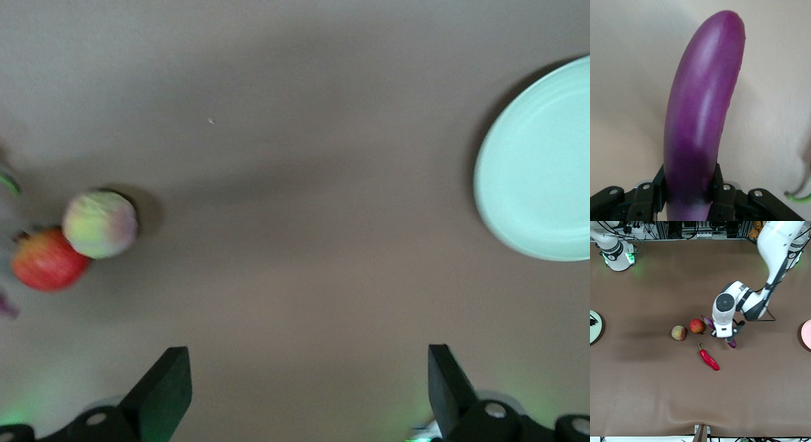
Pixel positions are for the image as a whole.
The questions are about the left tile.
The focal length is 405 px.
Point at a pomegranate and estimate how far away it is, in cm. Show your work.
Pixel: (47, 258)
Opposite edges: (24, 237), (70, 286)
Size in pixels = sqrt((70 - 24)^2 + (286 - 237)^2) = 67 px
Physical size ≈ 8.0 cm
Depth = focal length * physical size / size in pixels = 405 * 8.0 / 67 = 48.4 cm
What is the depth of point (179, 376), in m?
0.140
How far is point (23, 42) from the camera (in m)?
0.416
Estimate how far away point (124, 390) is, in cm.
68.0
